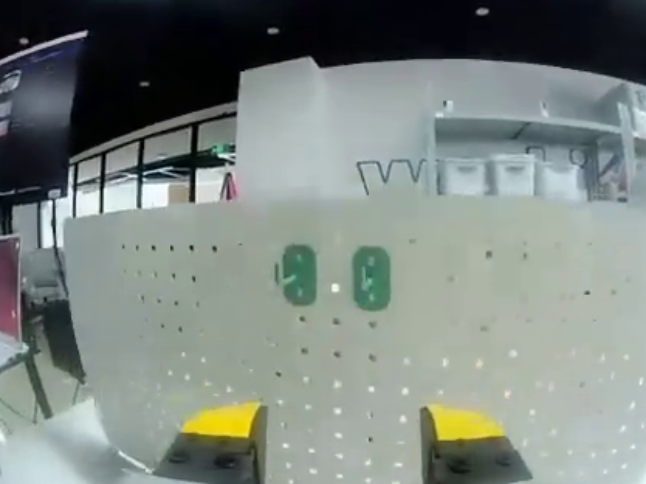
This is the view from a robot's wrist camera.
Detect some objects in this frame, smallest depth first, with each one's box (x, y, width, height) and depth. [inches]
1. white storage bin: [536, 161, 51, 41]; 68.5 in
2. white storage bin: [488, 154, 50, 43]; 71.4 in
3. white storage bin: [438, 158, 52, 39]; 75.9 in

